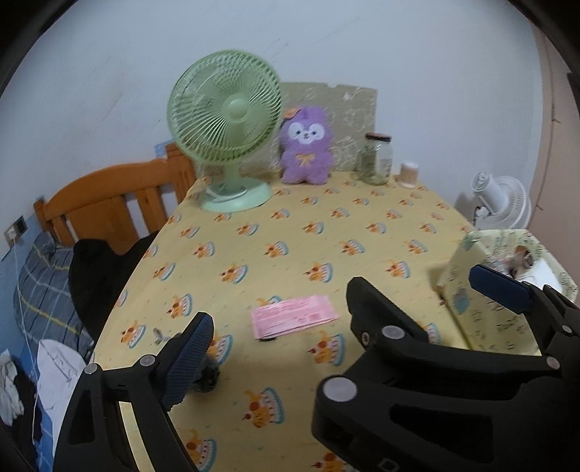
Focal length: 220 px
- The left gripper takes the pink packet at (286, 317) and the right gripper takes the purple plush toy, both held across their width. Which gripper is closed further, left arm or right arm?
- Left arm
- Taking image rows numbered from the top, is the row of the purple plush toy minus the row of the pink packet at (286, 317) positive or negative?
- Negative
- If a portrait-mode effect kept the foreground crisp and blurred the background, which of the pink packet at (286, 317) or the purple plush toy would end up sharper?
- The pink packet
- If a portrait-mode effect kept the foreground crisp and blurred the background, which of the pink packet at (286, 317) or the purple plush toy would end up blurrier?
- The purple plush toy
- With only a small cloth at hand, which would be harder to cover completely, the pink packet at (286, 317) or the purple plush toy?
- The purple plush toy
